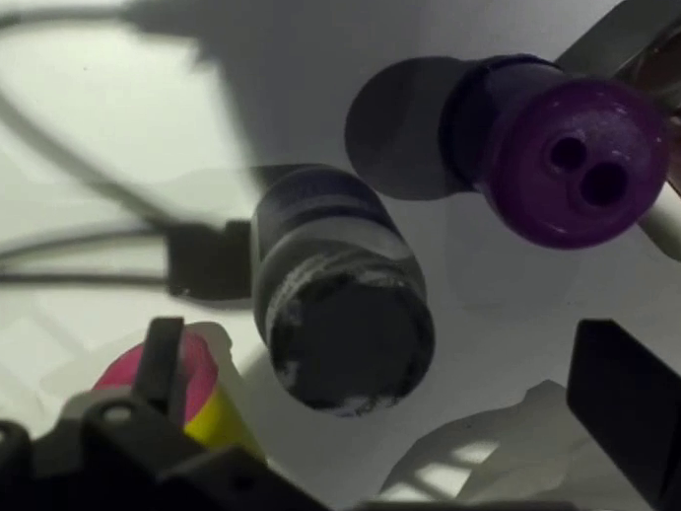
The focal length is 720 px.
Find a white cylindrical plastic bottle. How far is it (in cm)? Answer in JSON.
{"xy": [343, 292], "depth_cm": 16.6}
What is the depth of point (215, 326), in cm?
26.3
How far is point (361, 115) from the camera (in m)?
0.236
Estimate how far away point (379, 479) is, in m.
0.287
